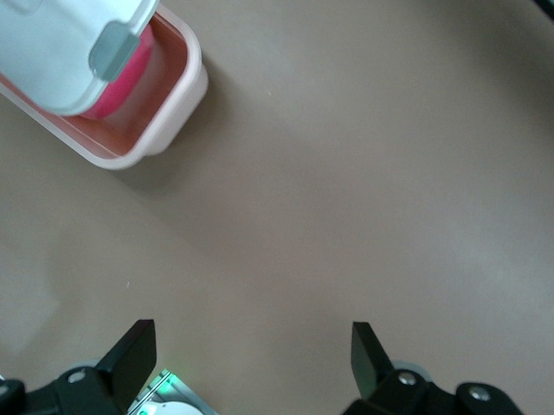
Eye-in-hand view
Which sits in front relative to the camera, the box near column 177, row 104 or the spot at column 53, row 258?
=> box near column 177, row 104
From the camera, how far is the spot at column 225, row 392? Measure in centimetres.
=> 66.5
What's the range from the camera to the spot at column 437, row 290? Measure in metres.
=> 0.606
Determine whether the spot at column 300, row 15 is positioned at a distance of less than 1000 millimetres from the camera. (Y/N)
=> Y.
